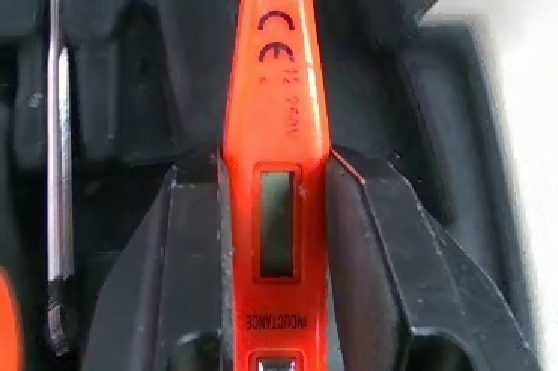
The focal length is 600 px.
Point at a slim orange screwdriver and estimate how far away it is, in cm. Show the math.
Pixel: (277, 125)
Opposite edges: (226, 126), (327, 126)
Size in pixels = 327 − 226 = 101 px
Physical size ≈ 1.6 cm
Distance = focal length × physical size ÷ size in pixels = 600 × 1.6 ÷ 101 = 9.5 cm
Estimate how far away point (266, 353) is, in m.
0.091
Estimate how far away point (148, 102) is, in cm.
14.2
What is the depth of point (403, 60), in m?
0.142
